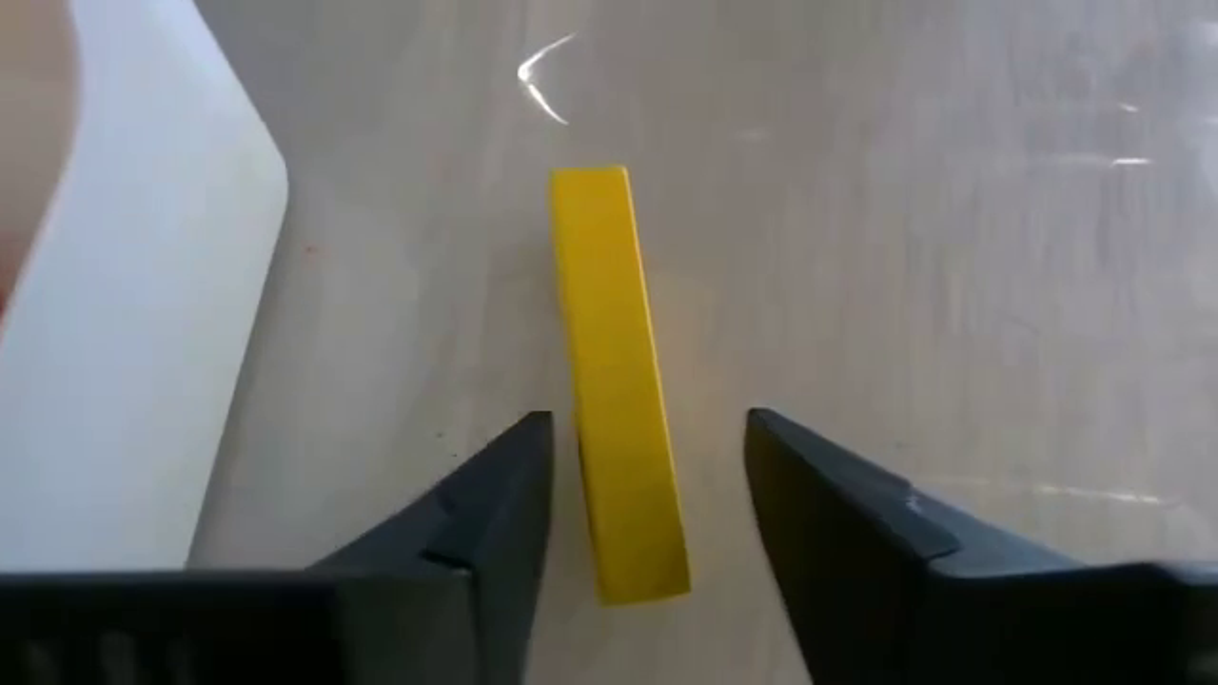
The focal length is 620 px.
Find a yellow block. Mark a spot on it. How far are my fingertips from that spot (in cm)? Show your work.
Where the fingertips would meet: at (665, 442), depth ≈ 10.9 cm
Yellow block: at (619, 438), depth ≈ 9.7 cm
Forward = object depth - fingertip depth = 9.7 - 10.9 = -1.2 cm
Right of the fingertips ≈ -0.8 cm
Down from the fingertips ≈ -0.2 cm
Distance = √(forward² + right² + down²) = √((-1.2)² + (-0.8)² + (-0.2)²) = 1.5 cm
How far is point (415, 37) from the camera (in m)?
0.141
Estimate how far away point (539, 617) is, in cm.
11.2
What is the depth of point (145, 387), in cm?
9.8
